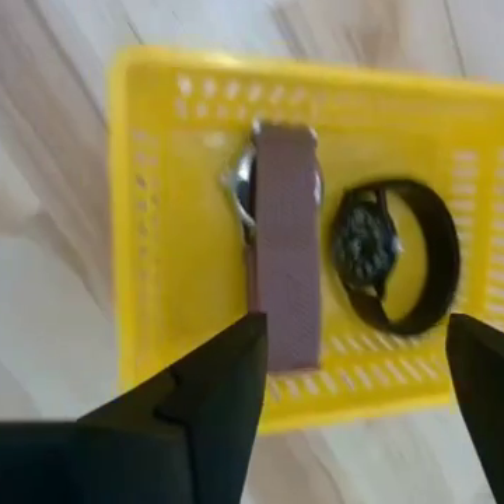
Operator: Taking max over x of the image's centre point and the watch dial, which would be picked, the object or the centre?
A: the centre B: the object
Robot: B: the object
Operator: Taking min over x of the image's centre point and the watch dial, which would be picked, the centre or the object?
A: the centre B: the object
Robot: A: the centre
